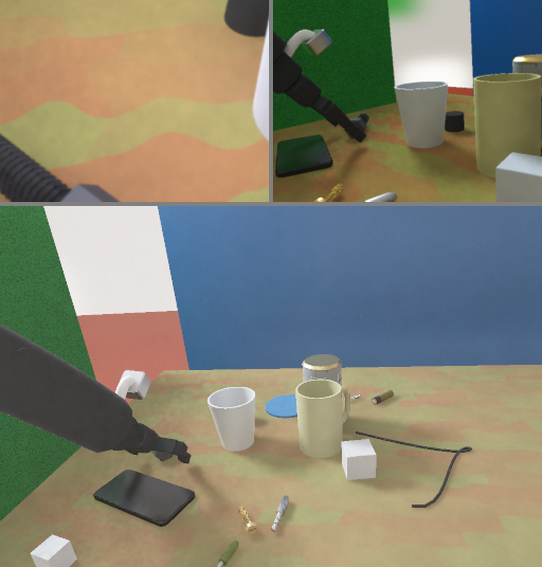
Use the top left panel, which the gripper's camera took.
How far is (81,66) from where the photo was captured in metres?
0.210

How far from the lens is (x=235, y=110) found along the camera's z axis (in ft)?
0.621

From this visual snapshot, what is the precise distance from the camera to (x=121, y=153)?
0.568ft

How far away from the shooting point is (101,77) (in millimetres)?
205

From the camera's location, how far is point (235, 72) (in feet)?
0.675

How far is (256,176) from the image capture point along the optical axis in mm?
166

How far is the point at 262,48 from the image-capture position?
21.8 centimetres

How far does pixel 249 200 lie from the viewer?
0.520 feet

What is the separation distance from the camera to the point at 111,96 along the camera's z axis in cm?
19.6
